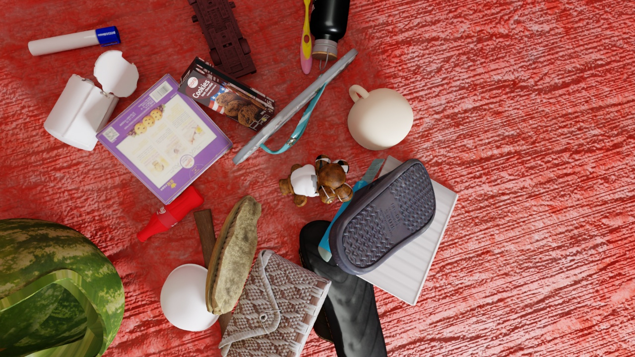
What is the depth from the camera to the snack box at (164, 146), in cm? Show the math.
Edge pixels: (131, 104), (198, 177)
True span parallel to the image plane ≈ 15.4 cm
Span in pixels = √((198 - 131)² + (177 - 104)²) = 99 px
Focal length ≈ 460 px
Distance = focal length · true span / span in pixels = 460 · 15.4 / 99 = 71.6 cm
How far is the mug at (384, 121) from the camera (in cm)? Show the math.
Edge pixels: (347, 119), (413, 119)
True span parallel to the image plane ≈ 10.7 cm
Span in pixels = 413 - 347 = 66 px
Distance = focal length · true span / span in pixels = 460 · 10.7 / 66 = 74.6 cm
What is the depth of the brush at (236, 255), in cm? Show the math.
Edge pixels: (249, 195), (215, 314)
True span parallel to the image plane ≈ 19.6 cm
Span in pixels = √((249 - 215)² + (314 - 195)²) = 124 px
Distance = focal length · true span / span in pixels = 460 · 19.6 / 124 = 72.7 cm
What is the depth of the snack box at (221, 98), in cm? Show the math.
Edge pixels: (184, 72), (269, 120)
True span parallel to the image plane ≈ 15.0 cm
Span in pixels = √((269 - 184)² + (120 - 72)²) = 98 px
Distance = focal length · true span / span in pixels = 460 · 15.0 / 98 = 70.4 cm
